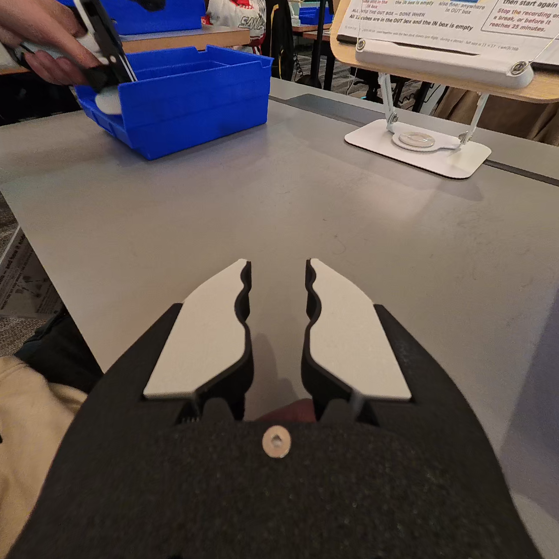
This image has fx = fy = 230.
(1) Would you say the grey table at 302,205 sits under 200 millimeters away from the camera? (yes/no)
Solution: no
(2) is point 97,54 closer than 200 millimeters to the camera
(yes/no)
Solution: no
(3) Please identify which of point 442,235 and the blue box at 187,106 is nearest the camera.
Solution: point 442,235
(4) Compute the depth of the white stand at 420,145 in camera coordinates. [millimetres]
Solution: roughly 416 millimeters
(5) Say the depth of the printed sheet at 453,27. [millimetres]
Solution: roughly 278 millimeters
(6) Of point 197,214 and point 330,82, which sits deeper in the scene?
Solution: point 330,82
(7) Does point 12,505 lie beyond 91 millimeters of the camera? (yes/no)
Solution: yes
